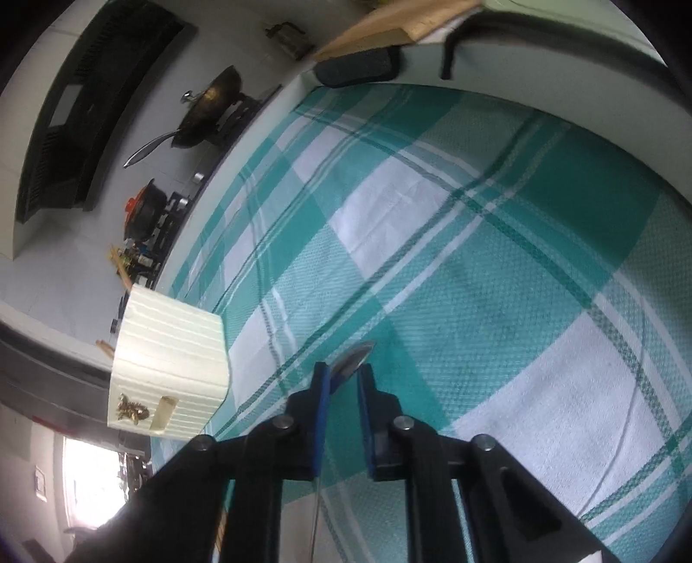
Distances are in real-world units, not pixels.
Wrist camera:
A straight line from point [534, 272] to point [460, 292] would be 3.9 centimetres long.
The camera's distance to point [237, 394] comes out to 23.3 centimetres.
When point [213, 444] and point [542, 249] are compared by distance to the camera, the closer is point [213, 444].
